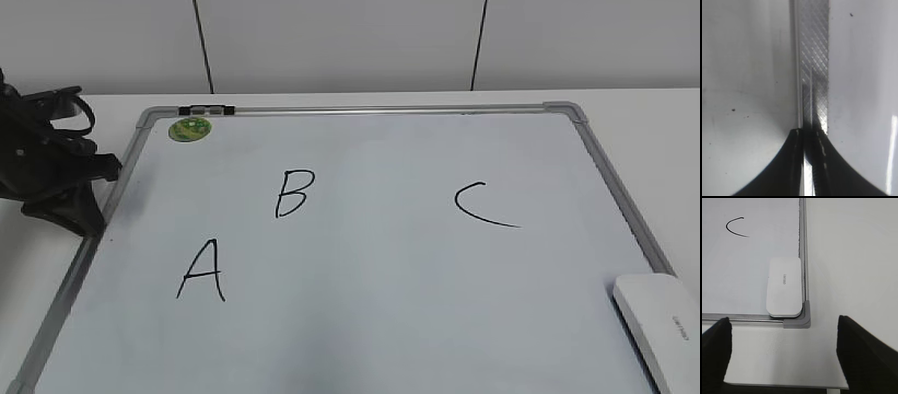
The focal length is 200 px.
### How far is it, along the gripper's heading, from the fingertips to the blackboard at <712, 279>?
A) 5.6 inches B) 11.0 inches
B) 11.0 inches

### How far forward of the tool tip is the eraser at <784, 287>, along the tool axis?
A) 17.6 inches B) 9.2 inches C) 4.9 inches
B) 9.2 inches

### Left or right: which way must the jaws travel to line up with the blackboard at <712, 279>?
A) left B) right
A) left

### am I lined up on the eraser at <784, 287> to within 2 inches
A) No B) Yes
A) No

